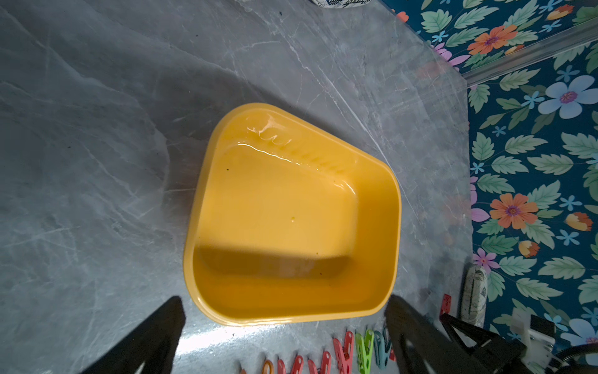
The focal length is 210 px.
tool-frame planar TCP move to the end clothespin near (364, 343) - 11.2 cm right / 24.5 cm down
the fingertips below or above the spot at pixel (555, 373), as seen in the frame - above
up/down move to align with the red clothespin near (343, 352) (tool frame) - 22.9 cm down
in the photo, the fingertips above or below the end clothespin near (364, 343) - above
